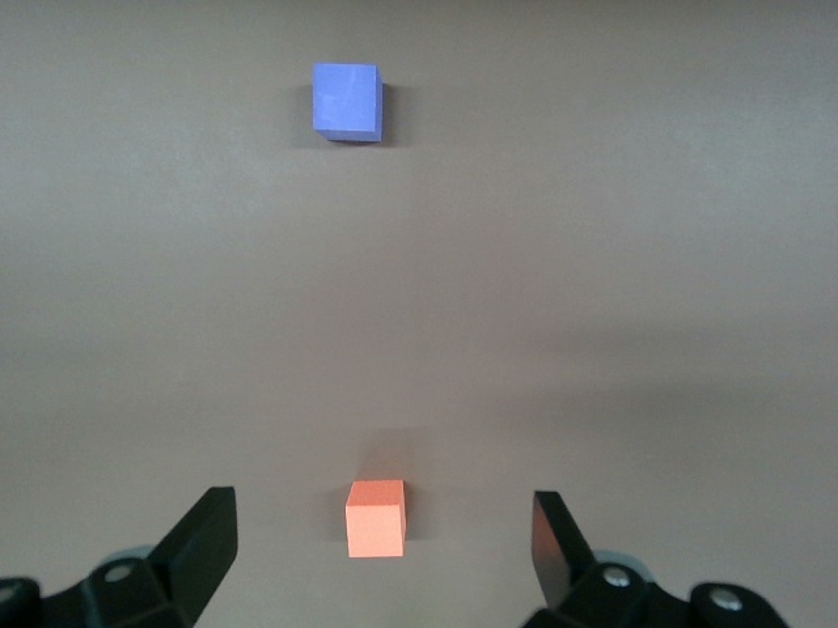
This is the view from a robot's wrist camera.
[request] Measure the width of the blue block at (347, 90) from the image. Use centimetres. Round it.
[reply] approx. 6cm
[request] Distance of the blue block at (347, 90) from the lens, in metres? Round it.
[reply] approx. 0.48m
